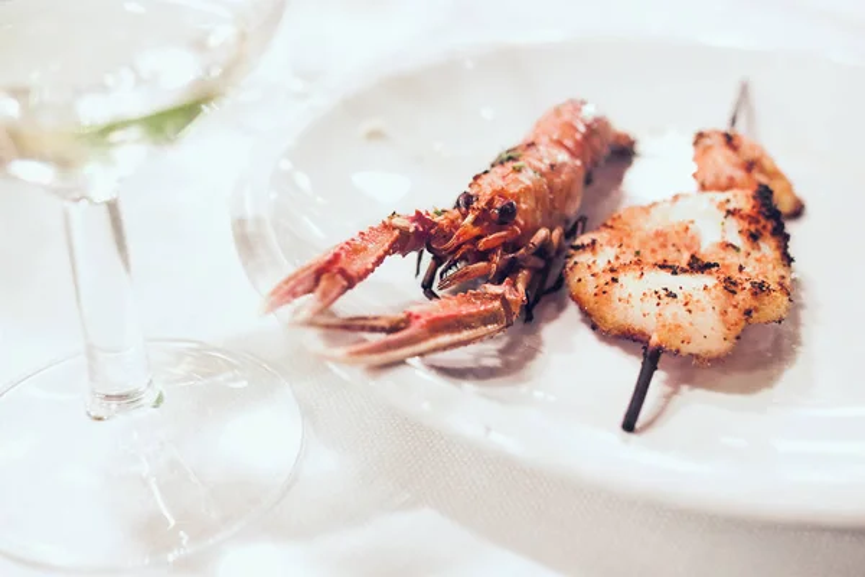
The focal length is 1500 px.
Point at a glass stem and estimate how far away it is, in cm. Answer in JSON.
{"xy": [108, 310], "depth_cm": 38.7}
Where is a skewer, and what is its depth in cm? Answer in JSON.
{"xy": [656, 351], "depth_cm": 38.8}
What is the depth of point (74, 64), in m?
0.343
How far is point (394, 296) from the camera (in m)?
0.427
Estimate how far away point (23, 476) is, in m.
0.385
